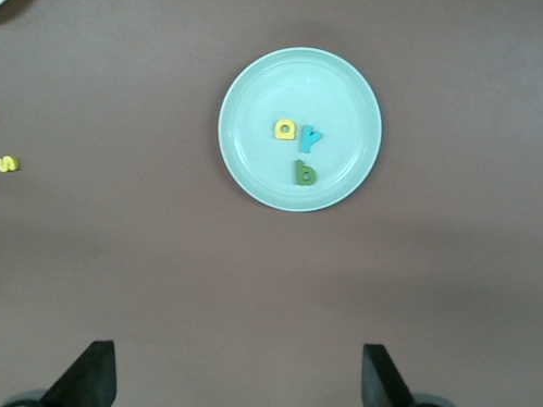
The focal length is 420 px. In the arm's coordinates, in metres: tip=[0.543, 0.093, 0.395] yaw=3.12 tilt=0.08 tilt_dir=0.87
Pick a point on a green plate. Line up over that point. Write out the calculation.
Green plate: at (305, 86)
Going straight down, the gripper lands at: (274, 193)
Gap right in the picture ≈ 0.040 m
Gap up in the picture ≈ 0.133 m
Picture right, in the arm's axes = (cos(yaw), sin(yaw)) = (cos(3.12), sin(3.12)) = (-1.000, 0.022)
Picture up, in the arm's axes = (-sin(yaw), cos(yaw)) = (-0.022, -1.000)
Move = gap right * picture right + gap up * picture up = 0.040 * (-1.000, 0.022) + 0.133 * (-0.022, -1.000) = (-0.043, -0.132) m
New position = tip + move = (0.543, 0.093) + (-0.043, -0.132) = (0.500, -0.039) m
Distance to move = sqrt((-0.043)^2 + (-0.132)^2) = 0.139 m
Lined up to begin with (within 0.02 m)? 0.139 >= 0.02, so no
